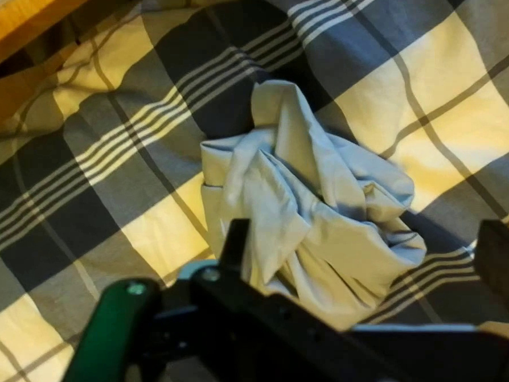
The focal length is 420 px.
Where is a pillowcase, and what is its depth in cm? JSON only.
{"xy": [308, 197], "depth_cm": 38.1}
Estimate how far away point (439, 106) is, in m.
0.436
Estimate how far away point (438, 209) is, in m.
0.451
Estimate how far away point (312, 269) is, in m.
0.395
